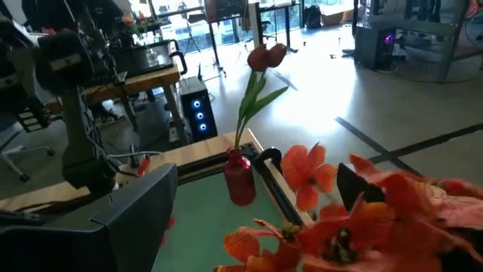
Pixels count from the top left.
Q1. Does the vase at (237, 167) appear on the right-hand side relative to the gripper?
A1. no

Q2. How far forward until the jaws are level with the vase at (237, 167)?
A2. 34.1 cm

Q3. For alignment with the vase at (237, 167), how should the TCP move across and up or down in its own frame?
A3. left: 1.7 cm, then down: 17.9 cm

